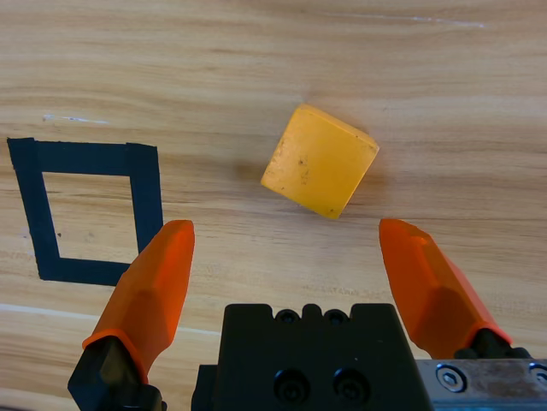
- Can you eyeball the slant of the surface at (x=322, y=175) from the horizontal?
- 0 degrees
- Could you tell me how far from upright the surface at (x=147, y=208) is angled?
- 90 degrees
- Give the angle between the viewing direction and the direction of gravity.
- 20 degrees
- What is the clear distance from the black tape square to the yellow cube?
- 76 millimeters
